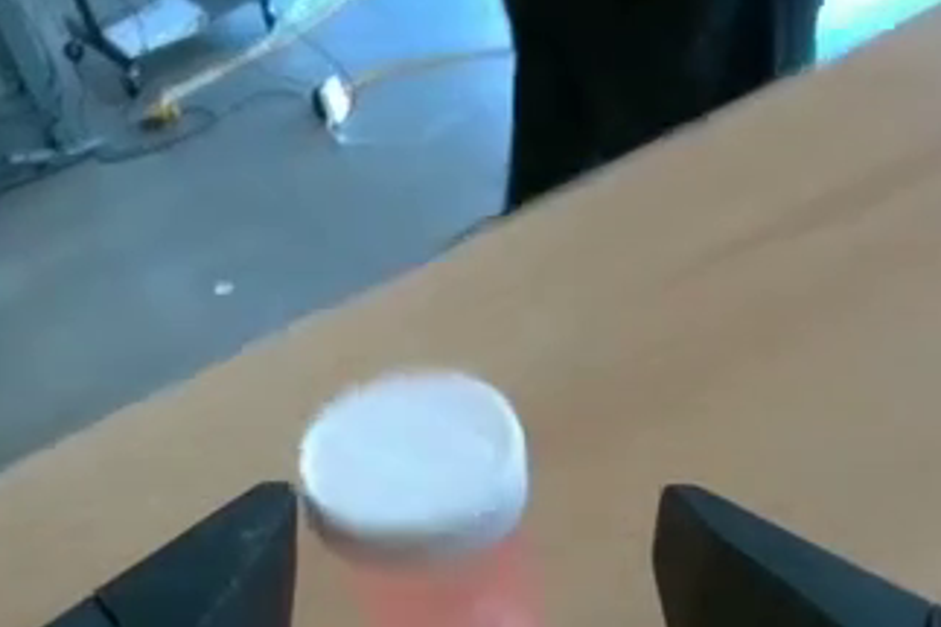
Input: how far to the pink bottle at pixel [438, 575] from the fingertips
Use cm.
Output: 0.7 centimeters
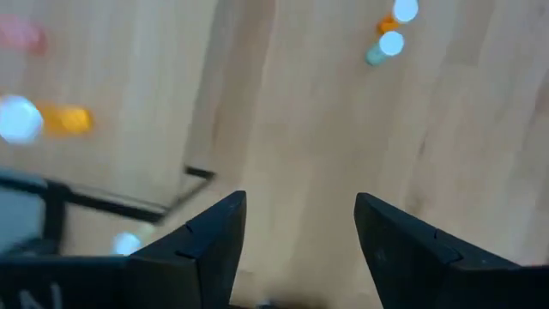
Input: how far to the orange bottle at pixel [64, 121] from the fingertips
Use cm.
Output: 20.6 centimeters
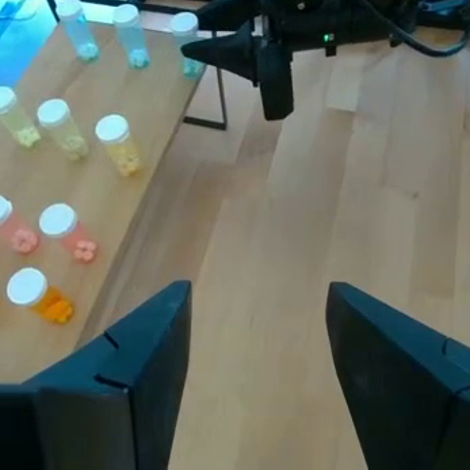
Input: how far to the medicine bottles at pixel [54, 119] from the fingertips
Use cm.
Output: 32.8 centimeters
